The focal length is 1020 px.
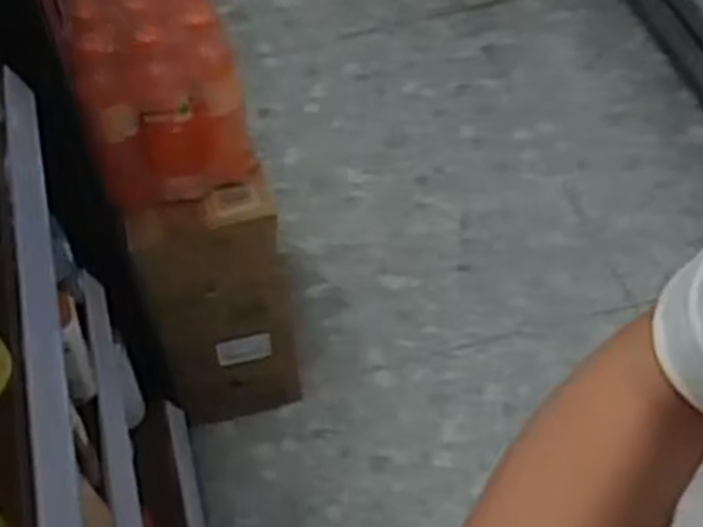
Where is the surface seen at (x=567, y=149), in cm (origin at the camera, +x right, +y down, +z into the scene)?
(41.2, -21.6, 202.5)

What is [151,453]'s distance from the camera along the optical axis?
146.9cm

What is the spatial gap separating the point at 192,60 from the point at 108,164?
0.17 metres

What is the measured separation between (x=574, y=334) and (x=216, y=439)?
0.62m

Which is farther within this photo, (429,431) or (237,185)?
(429,431)

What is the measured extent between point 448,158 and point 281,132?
0.33 meters

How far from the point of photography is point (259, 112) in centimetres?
209.8

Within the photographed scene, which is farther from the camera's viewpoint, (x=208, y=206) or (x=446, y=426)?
(x=446, y=426)

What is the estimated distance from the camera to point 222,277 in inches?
53.88

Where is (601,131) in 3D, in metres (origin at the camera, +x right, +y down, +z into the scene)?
(0.486, -0.256, 2.071)

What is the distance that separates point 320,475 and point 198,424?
0.21 m

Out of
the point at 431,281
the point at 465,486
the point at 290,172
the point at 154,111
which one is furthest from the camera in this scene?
the point at 290,172

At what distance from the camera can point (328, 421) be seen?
5.313ft

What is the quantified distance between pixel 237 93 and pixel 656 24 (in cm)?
123.6

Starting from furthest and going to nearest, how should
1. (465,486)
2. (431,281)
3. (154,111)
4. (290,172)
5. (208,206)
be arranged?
(290,172) → (431,281) → (465,486) → (208,206) → (154,111)

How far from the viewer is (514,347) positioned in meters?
1.72

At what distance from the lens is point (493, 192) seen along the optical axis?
195.1cm

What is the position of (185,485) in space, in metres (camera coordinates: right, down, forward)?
(-0.252, 0.337, 1.518)

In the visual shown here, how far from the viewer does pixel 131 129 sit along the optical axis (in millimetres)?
1190

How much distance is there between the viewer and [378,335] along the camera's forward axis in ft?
5.66

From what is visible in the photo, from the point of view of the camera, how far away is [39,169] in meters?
1.02

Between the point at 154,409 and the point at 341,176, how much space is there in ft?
2.34

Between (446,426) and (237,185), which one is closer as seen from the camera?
(237,185)
